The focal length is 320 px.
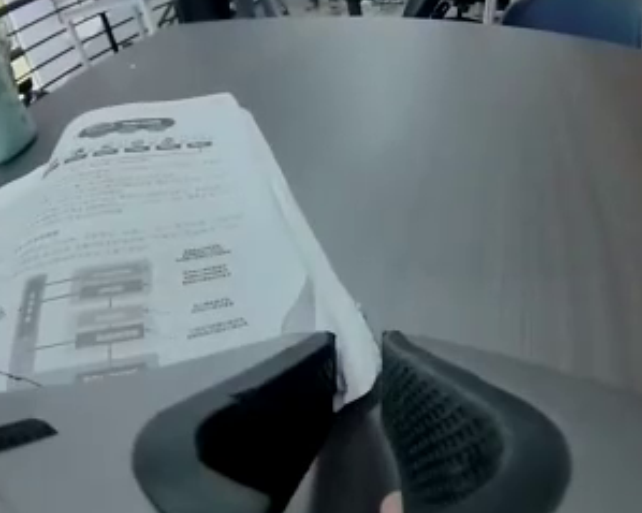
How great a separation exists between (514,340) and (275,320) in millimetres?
102

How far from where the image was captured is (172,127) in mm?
253

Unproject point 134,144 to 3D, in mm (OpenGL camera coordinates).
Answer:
(-155, 84, -240)

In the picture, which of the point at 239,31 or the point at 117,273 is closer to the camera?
the point at 117,273

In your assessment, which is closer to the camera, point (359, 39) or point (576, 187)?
point (576, 187)

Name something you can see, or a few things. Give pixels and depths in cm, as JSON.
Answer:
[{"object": "book", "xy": [101, 245], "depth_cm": 17.9}, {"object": "dark grey table", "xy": [587, 200], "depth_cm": 15.6}]

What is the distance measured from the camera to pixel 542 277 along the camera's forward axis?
0.14 metres

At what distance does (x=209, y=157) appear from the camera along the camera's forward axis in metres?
0.23

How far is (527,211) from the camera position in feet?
0.53

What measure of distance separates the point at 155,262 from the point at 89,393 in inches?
2.82

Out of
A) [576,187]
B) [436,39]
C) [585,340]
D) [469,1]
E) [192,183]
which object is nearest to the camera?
[585,340]

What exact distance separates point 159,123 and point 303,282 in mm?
210

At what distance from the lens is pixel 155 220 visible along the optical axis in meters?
0.19

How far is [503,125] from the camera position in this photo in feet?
0.68

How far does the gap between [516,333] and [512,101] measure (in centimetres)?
20.6

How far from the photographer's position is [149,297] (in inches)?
6.25

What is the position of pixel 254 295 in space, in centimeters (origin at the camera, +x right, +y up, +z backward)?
(-3.1, -1.9, -15.7)

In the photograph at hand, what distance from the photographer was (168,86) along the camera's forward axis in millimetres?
324
